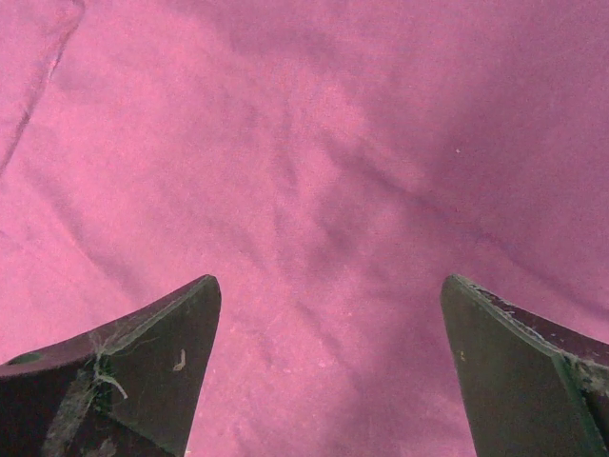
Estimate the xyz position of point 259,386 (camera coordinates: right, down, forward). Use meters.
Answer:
(-0.031, 0.109, 0.288)

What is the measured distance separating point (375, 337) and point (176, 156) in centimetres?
18.2

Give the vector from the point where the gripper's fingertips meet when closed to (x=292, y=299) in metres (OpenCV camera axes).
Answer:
(-0.017, 0.029, 0.130)

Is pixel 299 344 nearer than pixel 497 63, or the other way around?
pixel 497 63

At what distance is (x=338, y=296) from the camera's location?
0.27 meters

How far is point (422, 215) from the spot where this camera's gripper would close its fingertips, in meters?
0.13

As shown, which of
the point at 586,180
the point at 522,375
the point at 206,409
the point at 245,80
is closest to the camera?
the point at 522,375

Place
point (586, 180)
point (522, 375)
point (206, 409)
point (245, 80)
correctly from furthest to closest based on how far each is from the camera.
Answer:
point (206, 409), point (245, 80), point (586, 180), point (522, 375)

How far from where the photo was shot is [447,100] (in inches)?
9.82

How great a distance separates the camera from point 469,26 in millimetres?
245

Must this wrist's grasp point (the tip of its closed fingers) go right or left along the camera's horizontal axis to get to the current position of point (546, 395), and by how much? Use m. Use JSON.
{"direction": "right", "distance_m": 0.036}

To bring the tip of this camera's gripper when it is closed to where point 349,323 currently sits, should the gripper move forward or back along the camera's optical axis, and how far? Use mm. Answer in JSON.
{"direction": "forward", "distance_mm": 122}

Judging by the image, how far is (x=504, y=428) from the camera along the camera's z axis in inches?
3.65

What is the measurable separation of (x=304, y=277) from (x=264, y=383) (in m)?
0.08

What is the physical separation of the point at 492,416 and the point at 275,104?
8.92 inches

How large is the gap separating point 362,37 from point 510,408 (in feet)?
0.77

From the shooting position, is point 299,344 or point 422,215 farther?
point 299,344

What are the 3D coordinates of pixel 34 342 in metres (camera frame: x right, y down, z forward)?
(-0.205, 0.087, 0.326)

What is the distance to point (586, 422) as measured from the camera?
2.43 inches

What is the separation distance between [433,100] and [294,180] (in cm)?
10.1

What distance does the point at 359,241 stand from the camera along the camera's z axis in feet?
0.88

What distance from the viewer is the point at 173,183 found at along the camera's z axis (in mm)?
293

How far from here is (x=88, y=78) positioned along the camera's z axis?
30.3cm

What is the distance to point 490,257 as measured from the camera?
0.816ft

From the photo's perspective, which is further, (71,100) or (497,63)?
(71,100)

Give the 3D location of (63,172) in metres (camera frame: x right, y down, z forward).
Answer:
(-0.175, -0.041, 0.311)

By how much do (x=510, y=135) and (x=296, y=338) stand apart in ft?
0.62
